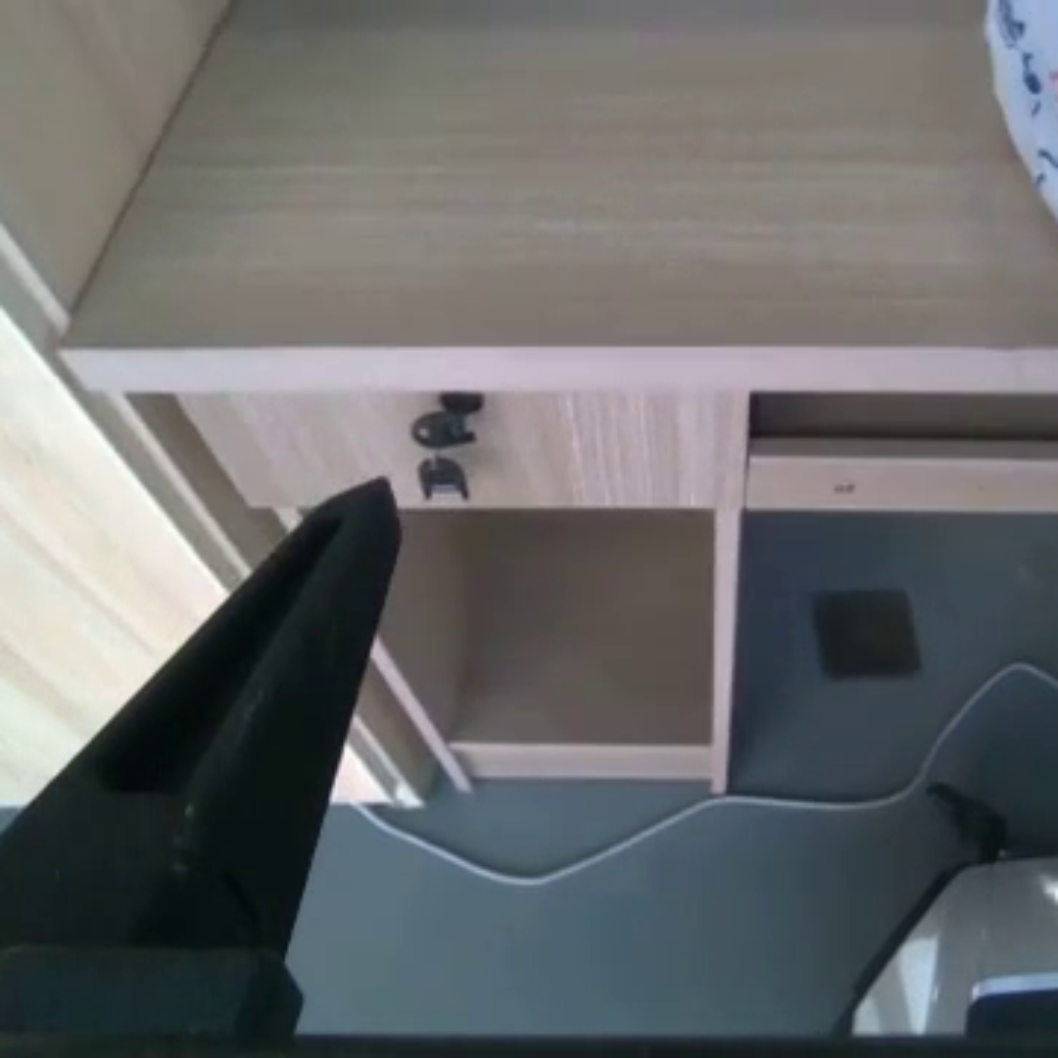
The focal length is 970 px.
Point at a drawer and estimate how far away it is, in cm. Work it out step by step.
Location: (577, 451)
Opposite edges: (213, 449), (742, 449)
Size in pixels = 742 - 213 = 529 px
Actual size: about 28.3 cm
Distance = focal length * actual size / size in pixels = 970 * 28.3 / 529 = 51.9 cm
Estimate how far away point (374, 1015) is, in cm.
92.9
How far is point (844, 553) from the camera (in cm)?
119.8
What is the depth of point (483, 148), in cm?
51.4
